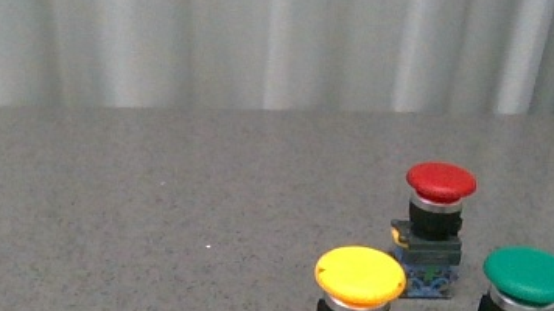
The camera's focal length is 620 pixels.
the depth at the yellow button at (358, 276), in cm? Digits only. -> 26.7
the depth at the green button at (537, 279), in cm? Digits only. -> 26.3
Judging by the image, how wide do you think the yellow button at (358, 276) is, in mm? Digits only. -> 39
